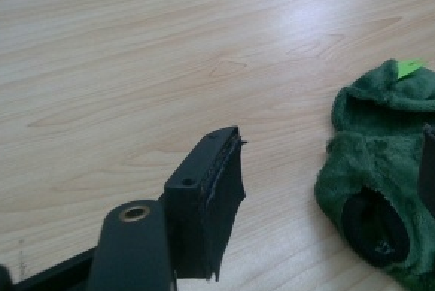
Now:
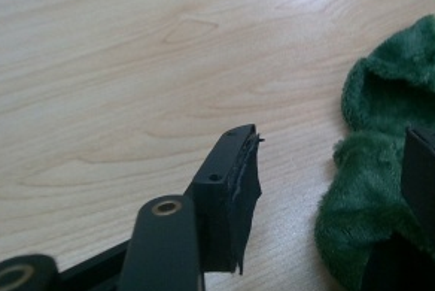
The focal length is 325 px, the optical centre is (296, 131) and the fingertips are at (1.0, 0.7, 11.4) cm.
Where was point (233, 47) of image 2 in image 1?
[257, 79]
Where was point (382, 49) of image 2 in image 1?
[358, 81]
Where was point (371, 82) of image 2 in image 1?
[351, 102]
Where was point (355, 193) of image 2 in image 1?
[339, 167]
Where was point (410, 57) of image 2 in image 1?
[376, 86]
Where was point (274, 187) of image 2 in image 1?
[287, 169]
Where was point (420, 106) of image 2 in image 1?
[385, 119]
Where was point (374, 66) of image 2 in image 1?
[352, 91]
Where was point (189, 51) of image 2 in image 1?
[227, 82]
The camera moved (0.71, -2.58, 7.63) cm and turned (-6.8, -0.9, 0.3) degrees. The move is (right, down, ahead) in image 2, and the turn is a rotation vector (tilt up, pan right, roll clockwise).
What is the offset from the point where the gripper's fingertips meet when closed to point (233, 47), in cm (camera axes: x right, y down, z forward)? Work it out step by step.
Match in image 1: (257, 79)
Lens distortion: small
Corrected for the turn = (257, 79) rotated by (6.8, 0.9, -0.3) degrees = (261, 39)
Disparity in x = 261 - 233 = 28 px
Pixels from centre = 261 - 296 = -35 px
Depth = (focal length · move right - pixels from centre · move ahead) / disparity = (325 · 0.71 - (-35) · 7.63) / 28 = (230.75 - (-267.05)) / 28 = 497.8 / 28 = 17.8 cm
Right of the camera = (x - centre x) · depth / focal length = (233 - 296) · 17.8 / 325 = -3.5 cm
Down from the camera = (y - centre y) · depth / focal length = (47 - 131) · 17.8 / 325 = -4.6 cm
Offset = (right, down, depth) - fingertips = (-3.5, -4.6, 17.8) - (1.0, 0.7, 11.4) = (-4.5, -5.3, 6.4) cm
Between the fingers? no
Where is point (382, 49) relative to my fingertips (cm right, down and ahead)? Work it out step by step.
Match in image 1: (358, 81)
Lens distortion: small
Corrected for the turn = (358, 81) rotated by (6.8, 0.9, -0.3) degrees = (365, 40)
Disparity in x = 365 - 382 = -17 px
Pixels from centre = 365 - 296 = 69 px
Depth = (focal length · move right - pixels from centre · move ahead) / disparity = (325 · 0.71 - 69 · 7.63) / (-17) = (230.75 - 526.47) / (-17) = -295.72 / (-17) = 17.4 cm
Right of the camera = (x - centre x) · depth / focal length = (382 - 296) · 17.4 / 325 = 4.6 cm
Down from the camera = (y - centre y) · depth / focal length = (49 - 131) · 17.4 / 325 = -4.4 cm
Offset = (right, down, depth) - fingertips = (4.6, -4.4, 17.4) - (1.0, 0.7, 11.4) = (3.6, -5.1, 6.0) cm
Between the fingers? no
